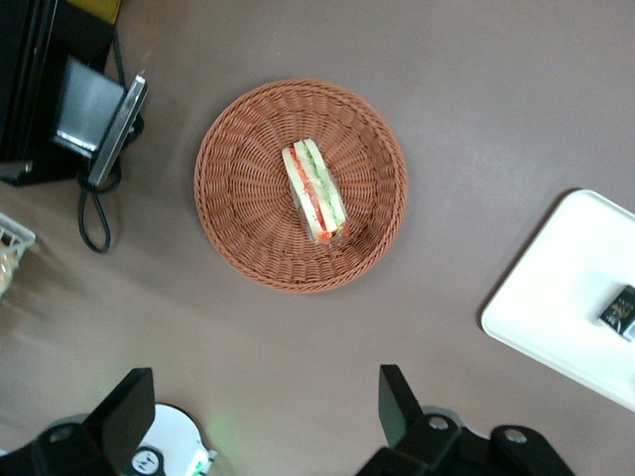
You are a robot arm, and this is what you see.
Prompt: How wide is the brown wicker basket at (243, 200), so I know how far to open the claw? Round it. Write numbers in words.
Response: twenty-nine centimetres

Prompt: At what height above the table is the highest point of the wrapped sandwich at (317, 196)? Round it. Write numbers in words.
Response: thirteen centimetres

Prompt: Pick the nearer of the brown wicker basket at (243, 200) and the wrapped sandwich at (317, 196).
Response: the wrapped sandwich

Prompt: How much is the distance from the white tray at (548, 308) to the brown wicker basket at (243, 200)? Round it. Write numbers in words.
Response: fifty-one centimetres

